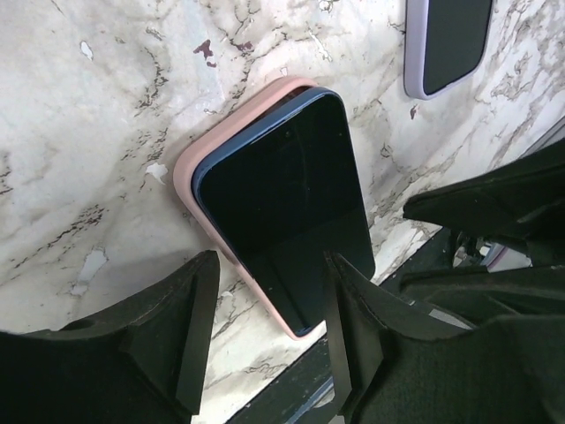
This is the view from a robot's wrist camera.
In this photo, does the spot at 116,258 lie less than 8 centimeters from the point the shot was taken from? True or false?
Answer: false
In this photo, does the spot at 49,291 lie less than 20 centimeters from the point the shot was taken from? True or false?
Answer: true
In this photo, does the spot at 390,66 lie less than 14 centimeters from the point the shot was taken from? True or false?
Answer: false
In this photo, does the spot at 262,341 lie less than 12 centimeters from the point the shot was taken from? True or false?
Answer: false
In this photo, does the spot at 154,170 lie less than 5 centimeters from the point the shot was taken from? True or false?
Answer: false
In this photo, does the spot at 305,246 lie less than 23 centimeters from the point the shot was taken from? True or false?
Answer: true
